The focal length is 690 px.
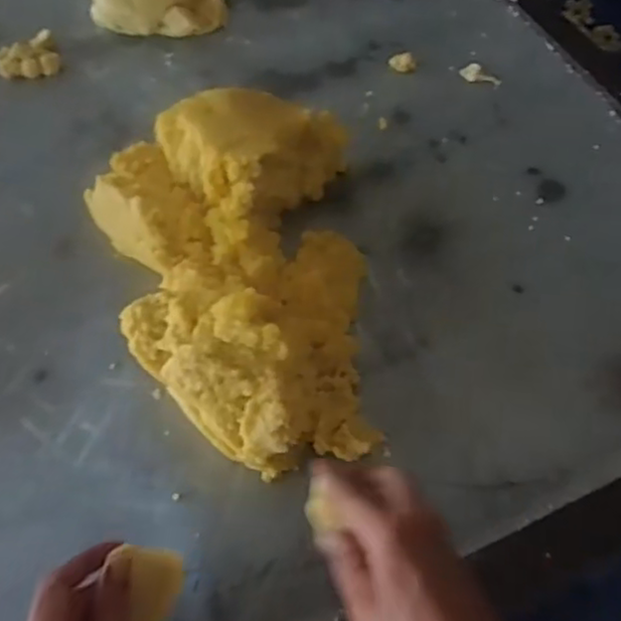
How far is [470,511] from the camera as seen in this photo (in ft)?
1.635

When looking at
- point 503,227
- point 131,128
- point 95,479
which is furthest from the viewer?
point 131,128

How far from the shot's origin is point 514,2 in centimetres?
76.1

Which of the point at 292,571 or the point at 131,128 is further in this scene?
the point at 131,128

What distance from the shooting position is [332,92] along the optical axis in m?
0.708

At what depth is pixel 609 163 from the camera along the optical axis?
641 millimetres

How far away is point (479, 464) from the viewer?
0.512 metres

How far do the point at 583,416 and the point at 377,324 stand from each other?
17.5 centimetres

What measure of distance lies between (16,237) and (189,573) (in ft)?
1.141

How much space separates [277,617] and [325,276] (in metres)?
0.251

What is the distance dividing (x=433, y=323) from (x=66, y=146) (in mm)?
412

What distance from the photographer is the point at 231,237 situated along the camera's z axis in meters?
0.574

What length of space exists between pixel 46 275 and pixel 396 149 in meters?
0.346

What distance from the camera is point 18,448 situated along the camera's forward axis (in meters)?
0.550

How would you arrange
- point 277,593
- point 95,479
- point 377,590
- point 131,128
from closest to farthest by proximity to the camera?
point 377,590
point 277,593
point 95,479
point 131,128

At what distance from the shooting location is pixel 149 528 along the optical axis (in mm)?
512

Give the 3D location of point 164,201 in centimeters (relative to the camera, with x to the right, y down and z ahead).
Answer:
(-11.9, -9.3, 57.5)

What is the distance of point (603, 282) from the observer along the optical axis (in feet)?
1.931

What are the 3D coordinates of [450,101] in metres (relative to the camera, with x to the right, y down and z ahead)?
(0.147, -0.218, 0.696)

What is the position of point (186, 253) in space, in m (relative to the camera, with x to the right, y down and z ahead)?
(-0.101, -0.049, 0.577)

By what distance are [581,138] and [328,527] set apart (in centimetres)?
45.3

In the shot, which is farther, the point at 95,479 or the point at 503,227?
the point at 503,227

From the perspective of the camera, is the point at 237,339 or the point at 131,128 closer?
the point at 237,339
